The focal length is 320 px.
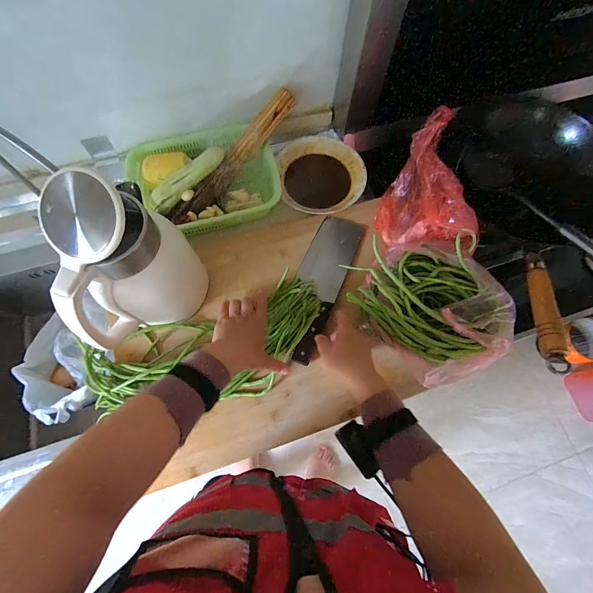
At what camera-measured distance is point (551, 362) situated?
41.5 centimetres

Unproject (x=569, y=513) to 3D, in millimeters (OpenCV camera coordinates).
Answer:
(990, 786, 1150)

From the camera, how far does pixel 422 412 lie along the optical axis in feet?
4.389

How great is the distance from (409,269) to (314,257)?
0.182m

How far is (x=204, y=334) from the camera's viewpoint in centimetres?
52.0

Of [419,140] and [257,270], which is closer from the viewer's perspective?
[419,140]

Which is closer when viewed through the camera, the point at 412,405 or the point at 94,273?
the point at 94,273

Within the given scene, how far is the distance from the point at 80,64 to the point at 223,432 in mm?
639

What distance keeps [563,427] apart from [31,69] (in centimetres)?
186.8

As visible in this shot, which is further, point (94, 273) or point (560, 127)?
point (560, 127)

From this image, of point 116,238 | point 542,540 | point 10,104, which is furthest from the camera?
point 542,540

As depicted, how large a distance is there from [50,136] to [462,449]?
1.561m

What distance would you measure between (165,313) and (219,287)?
105 mm

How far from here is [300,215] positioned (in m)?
0.651

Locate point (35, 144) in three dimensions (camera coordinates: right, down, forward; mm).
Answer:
(-493, -287, 600)

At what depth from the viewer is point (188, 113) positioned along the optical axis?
1.974 feet

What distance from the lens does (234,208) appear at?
639 mm

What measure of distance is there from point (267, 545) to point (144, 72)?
0.700m

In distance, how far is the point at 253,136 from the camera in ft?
2.009

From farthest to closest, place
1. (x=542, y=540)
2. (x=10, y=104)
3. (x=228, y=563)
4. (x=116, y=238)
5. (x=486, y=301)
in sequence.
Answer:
(x=542, y=540)
(x=10, y=104)
(x=486, y=301)
(x=116, y=238)
(x=228, y=563)

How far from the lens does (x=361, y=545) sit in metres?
0.318

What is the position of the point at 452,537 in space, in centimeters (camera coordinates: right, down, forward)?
(15.0, 23.2, 30.5)

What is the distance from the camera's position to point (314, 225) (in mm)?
642
